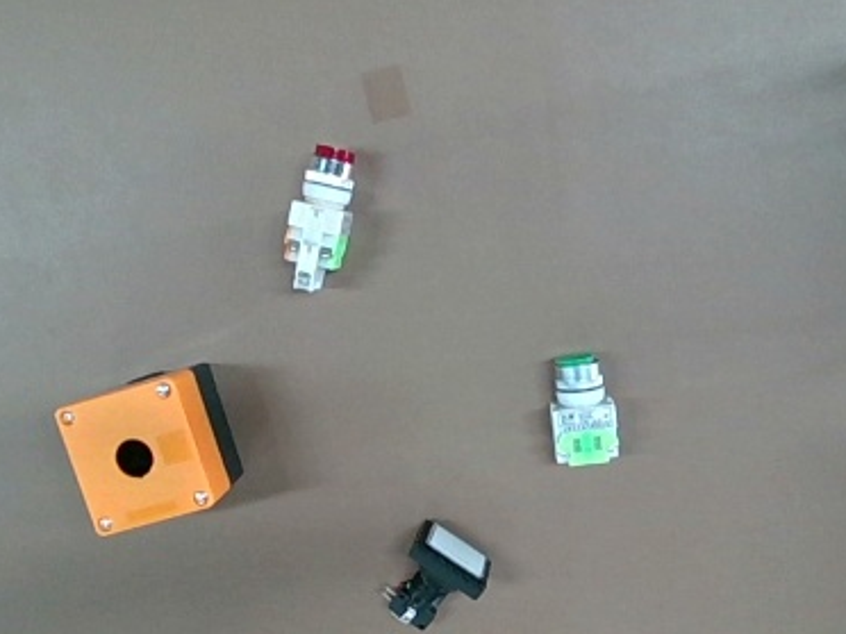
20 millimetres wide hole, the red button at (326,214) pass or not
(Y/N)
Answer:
N
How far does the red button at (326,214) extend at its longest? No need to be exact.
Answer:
84 millimetres
